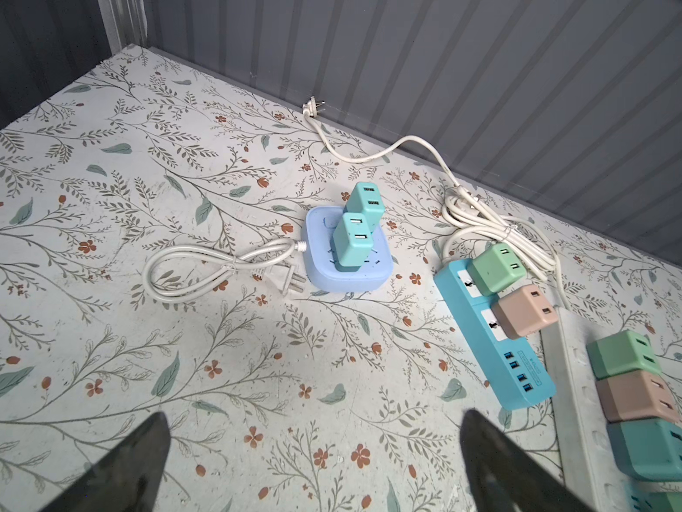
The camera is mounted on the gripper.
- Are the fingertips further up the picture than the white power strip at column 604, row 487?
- Yes.
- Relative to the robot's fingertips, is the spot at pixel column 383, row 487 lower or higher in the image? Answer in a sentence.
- The spot at pixel column 383, row 487 is lower in the image.
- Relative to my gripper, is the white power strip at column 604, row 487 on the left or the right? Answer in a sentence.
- In this image, the white power strip at column 604, row 487 sits on the gripper's right.
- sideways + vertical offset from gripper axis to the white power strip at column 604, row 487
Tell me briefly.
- Shift 26.4 cm to the right and 20.1 cm down.
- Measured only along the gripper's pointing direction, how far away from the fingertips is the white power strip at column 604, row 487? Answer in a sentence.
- Projected onto the approach axis, the distance from the fingertips to the white power strip at column 604, row 487 comes to 8.5 cm.
